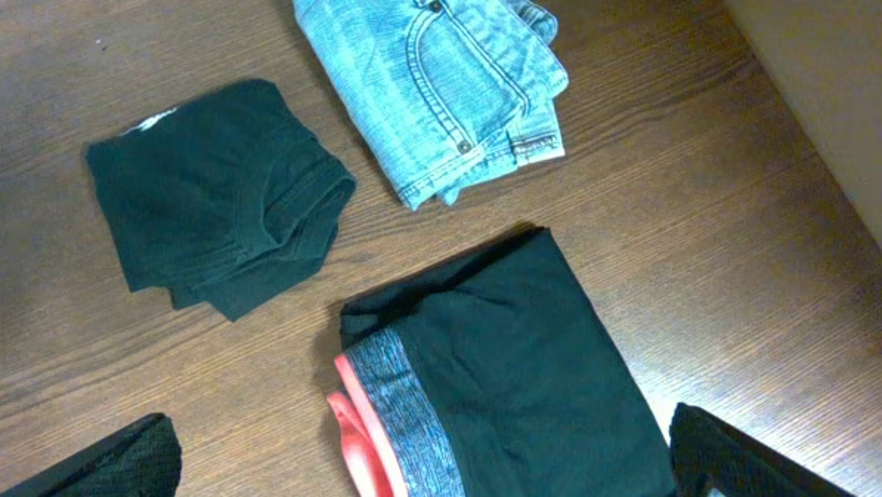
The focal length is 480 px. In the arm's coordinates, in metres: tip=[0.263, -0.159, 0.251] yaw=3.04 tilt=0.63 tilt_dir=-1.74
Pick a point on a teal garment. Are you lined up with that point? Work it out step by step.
Teal garment: at (223, 187)
Going straight down, the gripper lands at: (388, 384)
Offset right in the image ~ -0.118 m
Offset up in the image ~ 0.134 m
Image right, in the arm's axes = (cos(yaw), sin(yaw)) = (cos(3.04), sin(3.04)) = (-0.995, 0.101)
Image up, in the arm's axes = (-sin(yaw), cos(yaw)) = (-0.101, -0.995)
Move = offset right * image right + offset up * image up = -0.118 * (-0.995, 0.101) + 0.134 * (-0.101, -0.995) = (0.104, -0.145) m
New position = tip + move = (0.263, -0.159) + (0.104, -0.145) = (0.367, -0.304) m
Length of the move = sqrt(0.104**2 + (-0.145)**2) = 0.178 m
Lined up (within 0.02 m)? 0.178 >= 0.02, so no
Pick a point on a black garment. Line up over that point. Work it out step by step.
Black garment: at (516, 361)
Going straight down, the gripper lands at: (388, 384)
Offset right in the image ~ 0.090 m
Offset up in the image ~ 0.016 m
Image right, in the arm's axes = (cos(yaw), sin(yaw)) = (cos(3.04), sin(3.04)) = (-0.995, 0.101)
Image up, in the arm's axes = (-sin(yaw), cos(yaw)) = (-0.101, -0.995)
Move = offset right * image right + offset up * image up = 0.090 * (-0.995, 0.101) + 0.016 * (-0.101, -0.995) = (-0.091, -0.007) m
New position = tip + move = (0.263, -0.159) + (-0.091, -0.007) = (0.172, -0.166) m
Length of the move = sqrt((-0.091)**2 + (-0.007)**2) = 0.091 m
Lined up already (within 0.02 m)? 0.091 >= 0.02, so no
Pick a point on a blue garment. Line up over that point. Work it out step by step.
Blue garment: at (446, 73)
Going straight down, the gripper lands at: (388, 384)
Offset right in the image ~ 0.039 m
Offset up in the image ~ 0.222 m
Image right, in the arm's axes = (cos(yaw), sin(yaw)) = (cos(3.04), sin(3.04)) = (-0.995, 0.101)
Image up, in the arm's axes = (-sin(yaw), cos(yaw)) = (-0.101, -0.995)
Move = offset right * image right + offset up * image up = 0.039 * (-0.995, 0.101) + 0.222 * (-0.101, -0.995) = (-0.061, -0.217) m
New position = tip + move = (0.263, -0.159) + (-0.061, -0.217) = (0.202, -0.376) m
Length of the move = sqrt((-0.061)**2 + (-0.217)**2) = 0.225 m
Lined up already (within 0.02 m)? 0.225 >= 0.02, so no
